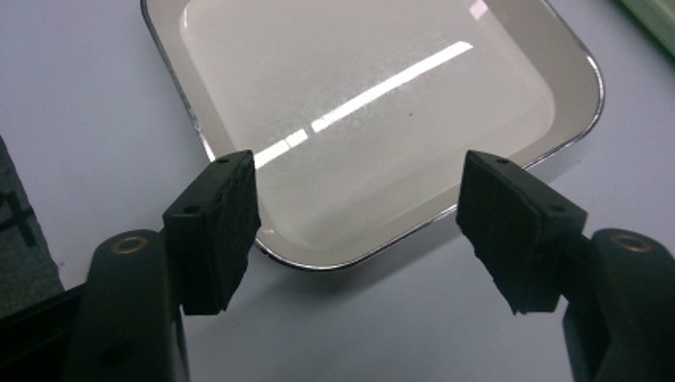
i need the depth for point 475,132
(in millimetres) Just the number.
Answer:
147
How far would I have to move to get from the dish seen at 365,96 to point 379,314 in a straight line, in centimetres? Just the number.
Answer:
8.9
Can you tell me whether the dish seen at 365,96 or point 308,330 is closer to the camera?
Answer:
point 308,330
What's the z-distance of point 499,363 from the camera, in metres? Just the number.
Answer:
0.123
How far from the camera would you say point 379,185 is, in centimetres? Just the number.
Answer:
13.9
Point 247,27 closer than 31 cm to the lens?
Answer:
Yes.
